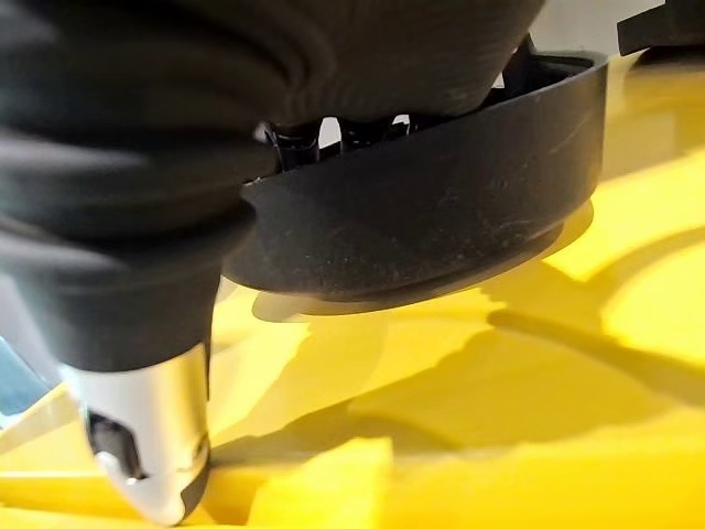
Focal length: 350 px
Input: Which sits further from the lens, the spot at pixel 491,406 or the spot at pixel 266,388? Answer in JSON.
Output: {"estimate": "spot at pixel 266,388"}
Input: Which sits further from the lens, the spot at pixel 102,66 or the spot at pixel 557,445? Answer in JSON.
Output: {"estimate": "spot at pixel 557,445"}
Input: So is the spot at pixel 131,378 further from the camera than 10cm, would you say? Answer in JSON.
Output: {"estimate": false}
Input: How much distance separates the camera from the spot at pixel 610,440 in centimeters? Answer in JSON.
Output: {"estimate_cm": 6.8}
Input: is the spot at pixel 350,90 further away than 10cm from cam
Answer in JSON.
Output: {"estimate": false}
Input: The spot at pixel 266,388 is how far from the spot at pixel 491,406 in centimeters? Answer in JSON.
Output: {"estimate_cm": 7.4}
